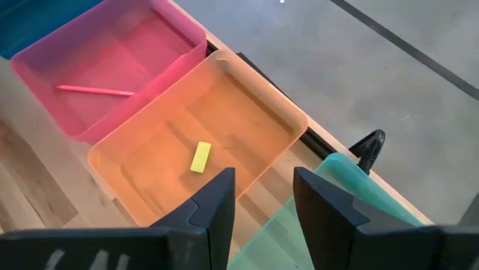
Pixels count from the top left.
1. does the yellow eraser fall within 16 cm of gripper tips
Answer yes or no.
No.
